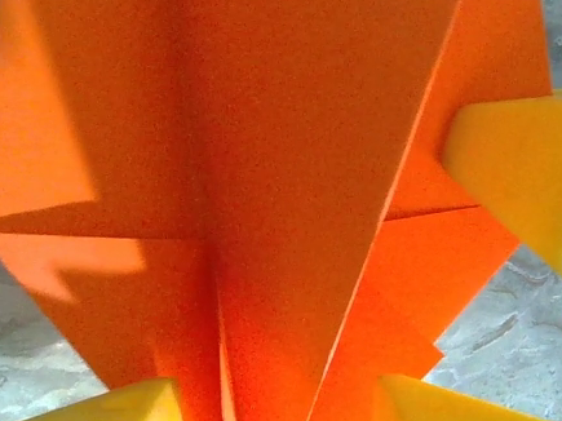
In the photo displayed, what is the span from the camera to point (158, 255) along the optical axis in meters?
0.096

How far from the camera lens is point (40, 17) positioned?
0.078m

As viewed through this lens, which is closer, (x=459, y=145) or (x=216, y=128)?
(x=216, y=128)

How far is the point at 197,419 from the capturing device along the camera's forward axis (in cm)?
10.7

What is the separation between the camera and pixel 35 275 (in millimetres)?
82

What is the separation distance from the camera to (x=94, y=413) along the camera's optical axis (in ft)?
0.242

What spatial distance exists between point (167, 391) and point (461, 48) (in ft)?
0.294

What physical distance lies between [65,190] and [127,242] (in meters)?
0.014

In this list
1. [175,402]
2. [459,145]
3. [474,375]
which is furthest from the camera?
[474,375]

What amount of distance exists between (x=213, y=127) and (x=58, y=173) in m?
0.027

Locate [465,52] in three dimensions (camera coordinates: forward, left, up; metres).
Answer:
(0.109, -0.039, 0.034)

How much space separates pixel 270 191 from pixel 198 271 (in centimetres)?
2.8

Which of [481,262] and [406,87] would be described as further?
[481,262]

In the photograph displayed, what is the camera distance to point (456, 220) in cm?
12.0

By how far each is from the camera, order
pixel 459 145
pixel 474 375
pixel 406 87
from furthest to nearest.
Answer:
pixel 474 375 → pixel 459 145 → pixel 406 87

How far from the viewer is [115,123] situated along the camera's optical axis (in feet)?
0.287

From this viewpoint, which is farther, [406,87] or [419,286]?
[419,286]

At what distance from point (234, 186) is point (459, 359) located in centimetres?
12.8

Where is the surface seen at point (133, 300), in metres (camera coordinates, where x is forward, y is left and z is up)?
(0.093, 0.027, -0.017)

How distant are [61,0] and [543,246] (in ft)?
0.306

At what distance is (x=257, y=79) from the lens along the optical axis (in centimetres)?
7.9

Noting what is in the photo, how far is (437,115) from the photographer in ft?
0.367

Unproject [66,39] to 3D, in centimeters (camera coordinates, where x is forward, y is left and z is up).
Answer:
(8.0, 3.5, 2.8)
